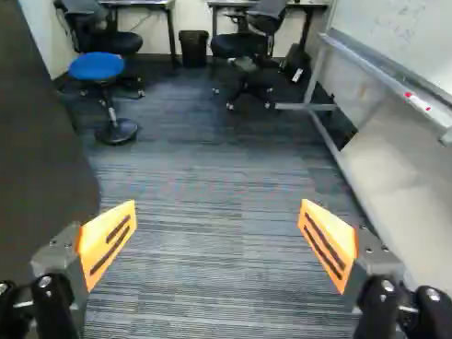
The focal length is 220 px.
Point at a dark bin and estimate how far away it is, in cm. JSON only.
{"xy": [192, 40], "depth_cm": 274.6}
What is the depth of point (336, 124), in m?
1.869
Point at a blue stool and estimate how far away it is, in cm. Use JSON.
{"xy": [97, 69], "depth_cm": 130.6}
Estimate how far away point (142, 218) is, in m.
1.181
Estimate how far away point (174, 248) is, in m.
1.058
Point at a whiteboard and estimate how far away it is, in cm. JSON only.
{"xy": [418, 0], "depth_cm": 84.4}
